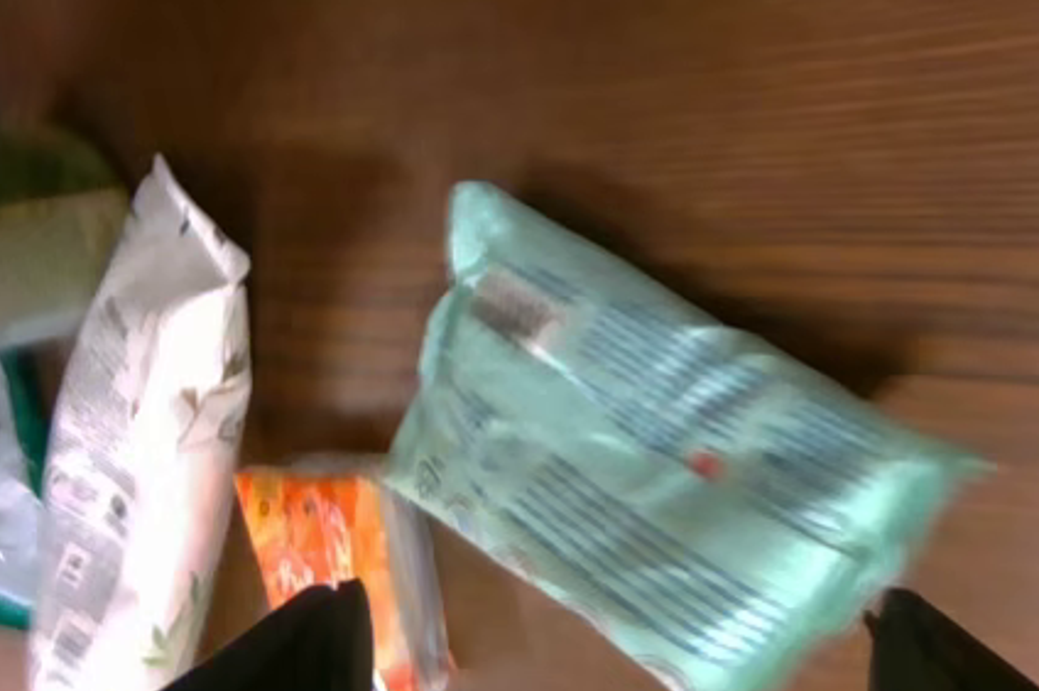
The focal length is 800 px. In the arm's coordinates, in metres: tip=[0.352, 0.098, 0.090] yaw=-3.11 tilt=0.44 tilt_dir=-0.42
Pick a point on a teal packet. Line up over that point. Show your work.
Teal packet: pixel (645, 459)
Spot straight below the gripper: (736, 442)
Error right in the image ≈ -0.019 m
Error up in the image ≈ -0.006 m
Image right, in the arm's axes = (cos(yaw), sin(yaw)) = (cos(-3.11), sin(-3.11)) = (-1.000, -0.032)
Image up, in the arm's axes = (-sin(yaw), cos(yaw)) = (0.032, -1.000)
Move = error right × image right + error up × image up = -0.019 × (-1.000, -0.032) + (-0.006) × (0.032, -1.000) = (0.019, 0.007) m
Target = tip + move = (0.352, 0.098) + (0.019, 0.007) = (0.371, 0.105) m
Length of the move = √(0.019² + 0.007²) = 0.02025 m
Lined up to begin with (within 0.02 m)? 0.02025 ≥ 0.02, so no
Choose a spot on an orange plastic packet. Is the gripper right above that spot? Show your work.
Orange plastic packet: pixel (336, 530)
Spot straight below the gripper: (736, 442)
Error right in the image ≈ -0.111 m
Error up in the image ≈ -0.046 m
Image right, in the arm's axes = (cos(yaw), sin(yaw)) = (cos(-3.11), sin(-3.11)) = (-1.000, -0.032)
Image up, in the arm's axes = (-sin(yaw), cos(yaw)) = (0.032, -1.000)
Move = error right × image right + error up × image up = -0.111 × (-1.000, -0.032) + (-0.046) × (0.032, -1.000) = (0.110, 0.050) m
Target = tip + move = (0.352, 0.098) + (0.110, 0.050) = (0.462, 0.148) m
Length of the move = √(0.110² + 0.050²) = 0.121 m
Lined up (within 0.02 m)? 0.121 ≥ 0.02, so no
